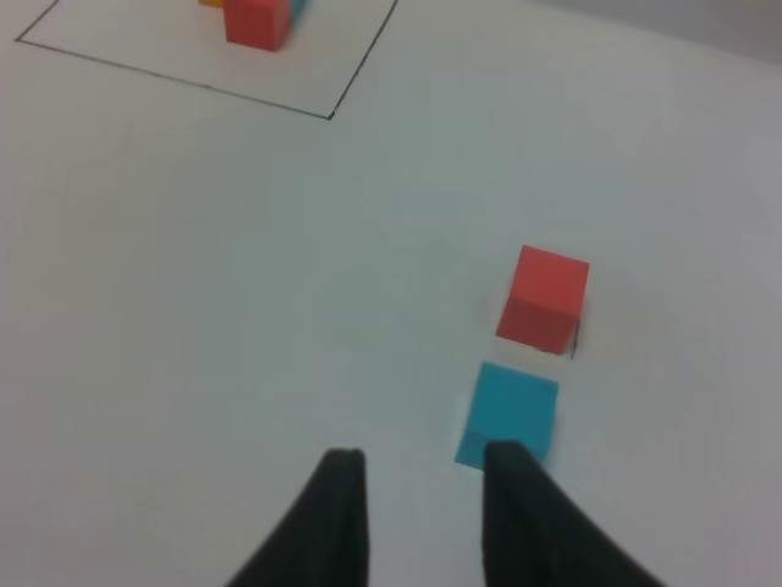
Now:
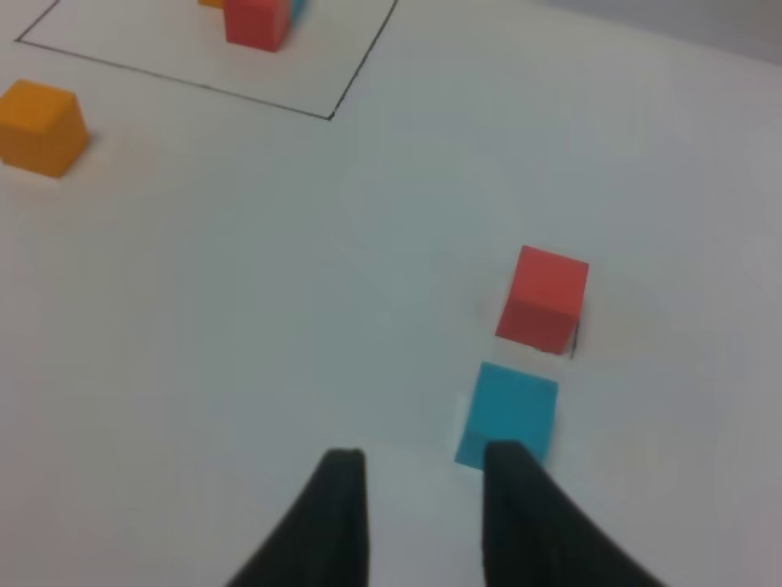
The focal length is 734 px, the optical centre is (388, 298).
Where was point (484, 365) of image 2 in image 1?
[484, 365]
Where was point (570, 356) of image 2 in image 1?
[570, 356]
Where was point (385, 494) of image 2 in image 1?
[384, 495]
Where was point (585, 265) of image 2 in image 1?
[586, 265]
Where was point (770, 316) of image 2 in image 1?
[771, 316]
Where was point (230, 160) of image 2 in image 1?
[229, 160]
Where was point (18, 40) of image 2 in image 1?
[18, 40]
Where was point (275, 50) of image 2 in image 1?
[275, 50]
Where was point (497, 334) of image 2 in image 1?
[497, 334]
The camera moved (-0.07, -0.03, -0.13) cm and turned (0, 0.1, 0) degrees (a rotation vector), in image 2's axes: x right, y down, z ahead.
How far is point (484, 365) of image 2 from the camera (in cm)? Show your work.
Same point in image 1: (484, 365)
Lens distortion: small
Corrected for the turn = (484, 365) rotated by (0, -0.1, 0) degrees = (483, 365)
Shift in x = 483 − 484 = -1 px, too small to triangulate
Depth ≈ 37.7 cm
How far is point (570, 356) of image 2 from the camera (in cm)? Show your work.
Same point in image 1: (570, 356)
Lens distortion: small
Corrected for the turn = (570, 356) rotated by (0, -0.1, 0) degrees = (569, 356)
Shift in x = 569 − 570 = -1 px, too small to triangulate
Depth ≈ 42.8 cm
